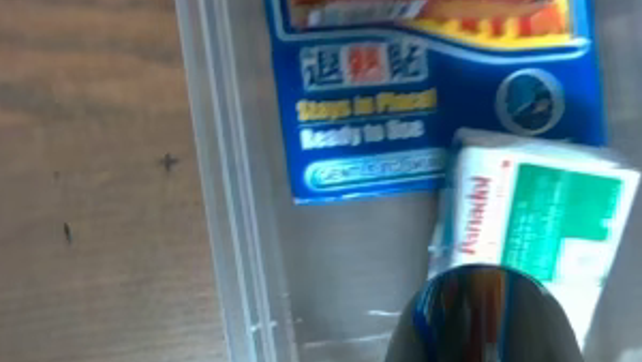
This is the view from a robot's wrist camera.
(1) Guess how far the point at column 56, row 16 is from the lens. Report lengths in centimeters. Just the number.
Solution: 24.4
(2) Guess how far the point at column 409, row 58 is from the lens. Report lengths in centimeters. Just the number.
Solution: 21.2
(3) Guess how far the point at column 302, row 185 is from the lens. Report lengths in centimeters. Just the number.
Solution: 21.3
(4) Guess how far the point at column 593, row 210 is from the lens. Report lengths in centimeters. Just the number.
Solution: 18.6
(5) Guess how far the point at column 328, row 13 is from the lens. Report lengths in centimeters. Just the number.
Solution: 19.3
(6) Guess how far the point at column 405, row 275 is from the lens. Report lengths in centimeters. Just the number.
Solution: 24.4
